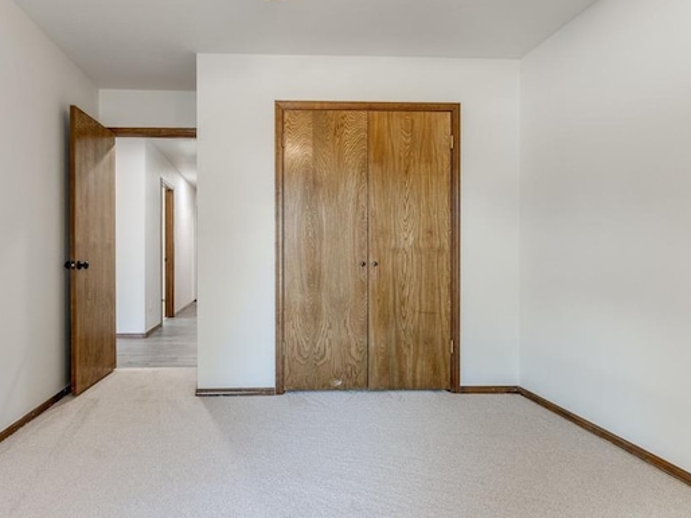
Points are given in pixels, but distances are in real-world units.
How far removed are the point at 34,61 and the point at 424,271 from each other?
9.40ft

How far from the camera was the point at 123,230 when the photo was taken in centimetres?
549

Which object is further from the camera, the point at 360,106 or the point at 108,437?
the point at 360,106

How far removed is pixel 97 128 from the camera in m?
3.47

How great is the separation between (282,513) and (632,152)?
234 centimetres

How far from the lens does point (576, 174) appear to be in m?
2.67

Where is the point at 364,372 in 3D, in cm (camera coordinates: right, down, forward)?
(14, 80, 321)

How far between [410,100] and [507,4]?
2.91 ft

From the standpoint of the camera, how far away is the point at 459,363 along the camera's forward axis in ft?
10.7

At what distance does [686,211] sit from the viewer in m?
1.98

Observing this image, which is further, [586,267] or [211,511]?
[586,267]

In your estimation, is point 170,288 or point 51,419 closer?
point 51,419

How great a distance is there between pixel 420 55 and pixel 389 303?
1794 millimetres

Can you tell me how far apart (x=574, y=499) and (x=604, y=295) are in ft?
3.65

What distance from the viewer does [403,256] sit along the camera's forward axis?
3216 millimetres

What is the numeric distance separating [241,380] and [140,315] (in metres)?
2.87

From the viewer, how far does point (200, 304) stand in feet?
10.3

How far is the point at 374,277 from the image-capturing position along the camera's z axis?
3.20 metres

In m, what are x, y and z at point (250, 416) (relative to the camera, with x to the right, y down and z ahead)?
(-0.58, 0.96, 2.77)

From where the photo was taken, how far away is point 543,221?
2.99m

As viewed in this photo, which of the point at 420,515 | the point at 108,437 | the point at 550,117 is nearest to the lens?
the point at 420,515

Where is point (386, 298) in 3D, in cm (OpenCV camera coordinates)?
(29, 28, 322)

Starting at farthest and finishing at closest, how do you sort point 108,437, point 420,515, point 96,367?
point 96,367, point 108,437, point 420,515
